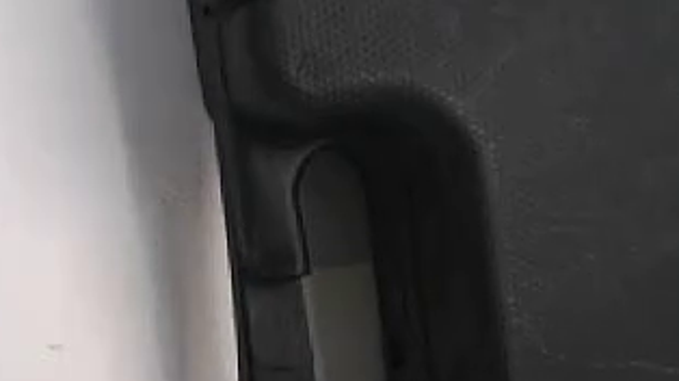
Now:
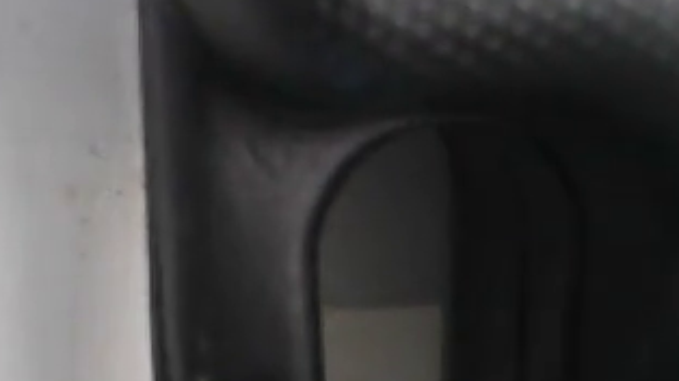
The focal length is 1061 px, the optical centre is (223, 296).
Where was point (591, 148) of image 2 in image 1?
[397, 141]
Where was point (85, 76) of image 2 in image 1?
[177, 151]
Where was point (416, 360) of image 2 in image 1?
[354, 290]
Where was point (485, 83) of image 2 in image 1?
[344, 109]
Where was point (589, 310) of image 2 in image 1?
[413, 219]
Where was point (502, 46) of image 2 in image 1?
[347, 94]
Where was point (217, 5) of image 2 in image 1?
[241, 89]
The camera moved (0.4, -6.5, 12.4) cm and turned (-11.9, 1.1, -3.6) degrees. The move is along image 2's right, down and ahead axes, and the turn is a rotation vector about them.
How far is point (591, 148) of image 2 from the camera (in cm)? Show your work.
In image 1: (397, 141)
Lens distortion: small
With the camera's turn undone = (397, 141) rotated by (11.9, -1.1, 3.6) degrees = (402, -82)
Shift in y = -82 - 148 = -230 px
Pixels from centre = -82 - 296 = -378 px
Depth = (focal length * move down - pixels from centre * move ahead) / shift = (1061 * (-6.5) - (-378) * 12.4) / (-230) = (-6896.5 - (-4687.2)) / (-230) = -2209.3 / (-230) = 9.6 cm
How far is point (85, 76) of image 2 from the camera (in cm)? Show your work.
In image 1: (177, 151)
Lens distortion: small
With the camera's turn undone = (177, 151) rotated by (11.9, -1.1, 3.6) degrees = (170, -87)
Shift in y = -87 - 76 = -163 px
Pixels from centre = -87 - 296 = -383 px
Depth = (focal length * move down - pixels from centre * move ahead) / shift = (1061 * (-6.5) - (-383) * 12.4) / (-163) = (-6896.5 - (-4749.2)) / (-163) = -2147.3 / (-163) = 13.2 cm
